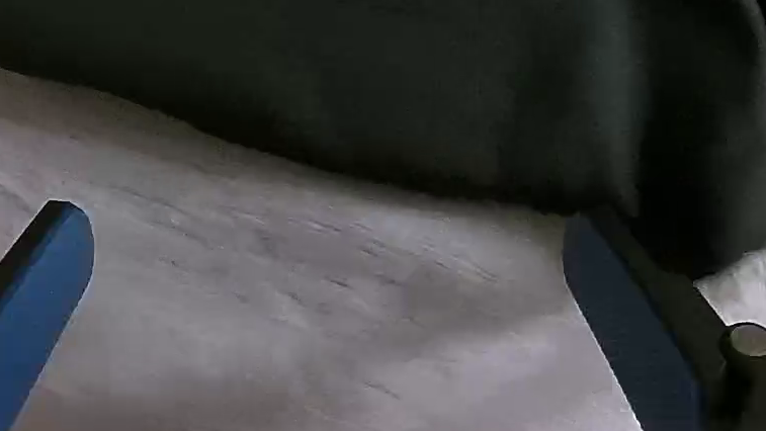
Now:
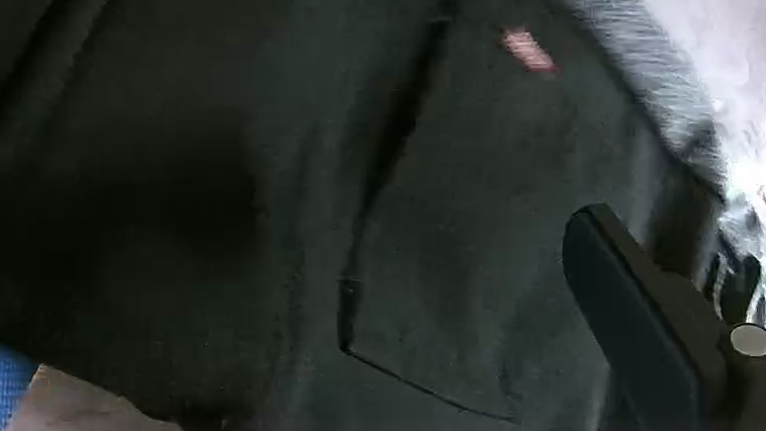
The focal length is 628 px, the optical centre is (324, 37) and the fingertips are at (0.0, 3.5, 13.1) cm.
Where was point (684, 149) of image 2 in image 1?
out of view
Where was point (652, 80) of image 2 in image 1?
out of view
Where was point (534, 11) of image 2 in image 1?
out of view
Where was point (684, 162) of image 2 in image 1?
out of view
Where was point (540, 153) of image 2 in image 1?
out of view
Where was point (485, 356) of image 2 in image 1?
out of view
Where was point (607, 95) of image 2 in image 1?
out of view
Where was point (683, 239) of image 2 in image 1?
out of view
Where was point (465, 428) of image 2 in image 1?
[345, 29]
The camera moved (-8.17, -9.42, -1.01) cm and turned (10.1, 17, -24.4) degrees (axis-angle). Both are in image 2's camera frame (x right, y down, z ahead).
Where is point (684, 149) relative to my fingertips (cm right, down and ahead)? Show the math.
Same point in image 1: out of view, so can't triangulate
Estimated depth ≈ 23.7 cm
Right of the camera ≈ 15.6 cm
Down from the camera ≈ 4.9 cm
From the fingertips = (right, down, depth) − fingertips = (15.6, 4.9, 23.7) − (0.0, 3.5, 13.1) = (15.6, 1.4, 10.6) cm
Would closing now pinch that exact spot? no
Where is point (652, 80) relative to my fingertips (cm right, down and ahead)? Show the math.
Same point in image 1: out of view, so can't triangulate
Estimated depth ≈ 21.9 cm
Right of the camera ≈ 12.7 cm
Down from the camera ≈ 1.7 cm
From the fingertips = (right, down, depth) − fingertips = (12.7, 1.7, 21.9) − (0.0, 3.5, 13.1) = (12.7, -1.8, 8.8) cm
Would closing now pinch that exact spot? no
